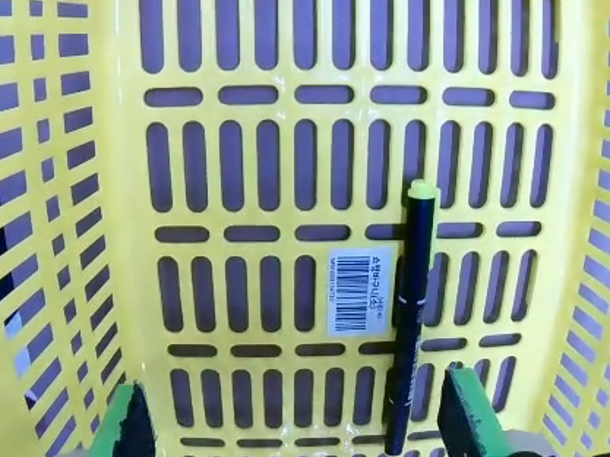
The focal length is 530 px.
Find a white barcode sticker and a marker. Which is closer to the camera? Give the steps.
White barcode sticker: pixel (359, 271), depth ≈ 20.9 cm
Marker: pixel (423, 195), depth ≈ 18.8 cm
Depths: 18.8 < 20.9
Answer: marker
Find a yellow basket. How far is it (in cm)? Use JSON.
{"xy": [56, 214], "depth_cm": 15.6}
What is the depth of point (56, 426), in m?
0.150
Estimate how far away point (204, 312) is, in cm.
21.7
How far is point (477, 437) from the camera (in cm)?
10.6
